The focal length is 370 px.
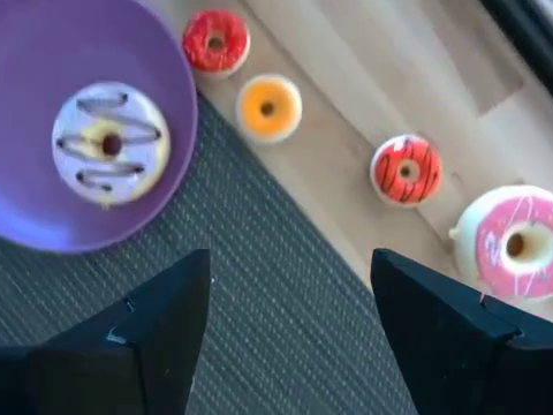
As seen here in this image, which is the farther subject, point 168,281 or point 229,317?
point 229,317

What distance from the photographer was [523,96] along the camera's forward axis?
286 millimetres

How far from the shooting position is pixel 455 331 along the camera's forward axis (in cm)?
7.1

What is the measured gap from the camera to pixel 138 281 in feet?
0.95

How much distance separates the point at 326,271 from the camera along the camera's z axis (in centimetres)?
28.9

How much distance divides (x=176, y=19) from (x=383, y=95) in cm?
16.8

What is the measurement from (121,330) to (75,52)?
11.43 inches

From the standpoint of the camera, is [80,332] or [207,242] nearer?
[80,332]

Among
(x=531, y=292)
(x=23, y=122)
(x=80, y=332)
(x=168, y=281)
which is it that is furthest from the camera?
(x=23, y=122)

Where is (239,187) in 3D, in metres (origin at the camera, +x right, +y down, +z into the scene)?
(-0.029, -0.015, 0.288)

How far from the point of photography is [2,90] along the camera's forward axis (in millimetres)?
279

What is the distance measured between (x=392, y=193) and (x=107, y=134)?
20.5 centimetres

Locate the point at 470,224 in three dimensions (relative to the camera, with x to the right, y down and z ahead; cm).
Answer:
(13.6, 1.2, 26.6)

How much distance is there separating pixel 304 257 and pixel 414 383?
203mm

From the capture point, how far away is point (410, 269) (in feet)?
0.30

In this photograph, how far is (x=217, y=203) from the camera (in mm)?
289

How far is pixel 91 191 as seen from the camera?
0.836 ft

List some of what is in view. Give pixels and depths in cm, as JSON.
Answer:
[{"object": "pink donut", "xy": [520, 241], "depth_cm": 27.5}, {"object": "red striped donut", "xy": [407, 170], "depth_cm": 27.4}, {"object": "white-iced donut", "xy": [110, 141], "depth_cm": 26.2}]
